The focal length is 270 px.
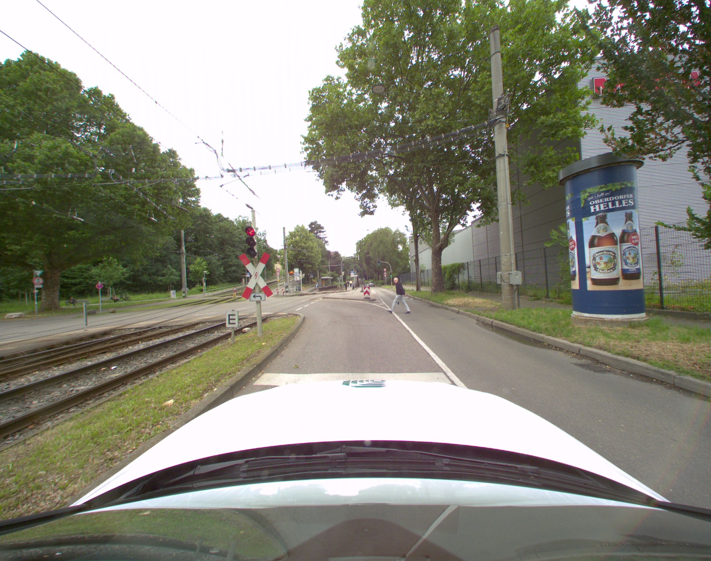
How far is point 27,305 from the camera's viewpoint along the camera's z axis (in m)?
32.7

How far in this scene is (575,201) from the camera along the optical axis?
6921 millimetres

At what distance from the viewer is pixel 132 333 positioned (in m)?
10.5

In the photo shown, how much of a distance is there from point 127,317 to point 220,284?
158 feet

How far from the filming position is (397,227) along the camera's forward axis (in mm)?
76604

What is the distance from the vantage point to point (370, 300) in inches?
842

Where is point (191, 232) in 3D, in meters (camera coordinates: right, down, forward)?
(-36.72, -9.93, 57.92)

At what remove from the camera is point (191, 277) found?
5227cm

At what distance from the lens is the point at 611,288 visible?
6403mm

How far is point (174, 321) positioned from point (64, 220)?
1713 cm

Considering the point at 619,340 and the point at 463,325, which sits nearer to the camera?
the point at 619,340

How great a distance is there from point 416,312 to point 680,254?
566 inches

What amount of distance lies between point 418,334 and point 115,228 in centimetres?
3252

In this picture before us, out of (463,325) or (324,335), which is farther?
(463,325)

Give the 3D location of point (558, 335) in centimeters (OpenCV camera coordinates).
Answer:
(471, 133, 632)

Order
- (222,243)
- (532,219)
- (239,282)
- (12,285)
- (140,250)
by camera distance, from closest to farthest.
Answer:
(532,219), (140,250), (12,285), (222,243), (239,282)

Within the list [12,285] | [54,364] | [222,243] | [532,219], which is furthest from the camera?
[222,243]

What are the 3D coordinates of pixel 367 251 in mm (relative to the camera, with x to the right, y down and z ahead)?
(2060, -7846, 76737)

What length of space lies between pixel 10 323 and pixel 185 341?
21.5m

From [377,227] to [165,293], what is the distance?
173 ft

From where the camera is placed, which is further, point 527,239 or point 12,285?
point 12,285

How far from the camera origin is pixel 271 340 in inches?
261

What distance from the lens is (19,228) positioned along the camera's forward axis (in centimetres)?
2197
